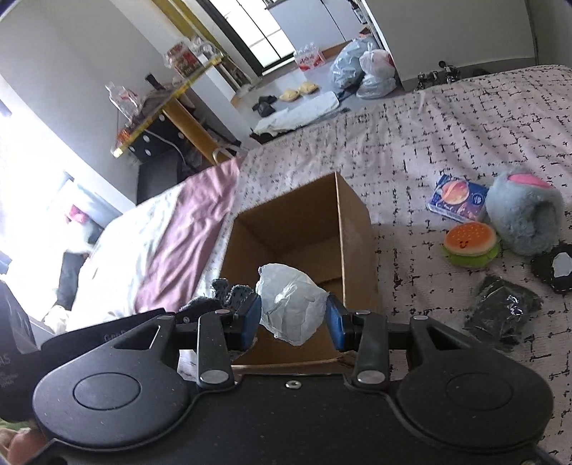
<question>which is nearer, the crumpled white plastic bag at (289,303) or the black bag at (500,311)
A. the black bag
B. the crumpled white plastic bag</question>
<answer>B.</answer>
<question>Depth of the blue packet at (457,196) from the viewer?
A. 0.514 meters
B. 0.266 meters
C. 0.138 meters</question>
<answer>B.</answer>
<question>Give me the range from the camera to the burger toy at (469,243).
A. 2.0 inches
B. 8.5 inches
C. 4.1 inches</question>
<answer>B.</answer>
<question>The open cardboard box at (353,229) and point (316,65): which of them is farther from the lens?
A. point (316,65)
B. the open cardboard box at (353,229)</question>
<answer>A.</answer>
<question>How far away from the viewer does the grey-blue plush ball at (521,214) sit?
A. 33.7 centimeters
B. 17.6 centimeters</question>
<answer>B.</answer>
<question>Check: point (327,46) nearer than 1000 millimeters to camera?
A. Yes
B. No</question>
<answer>B.</answer>
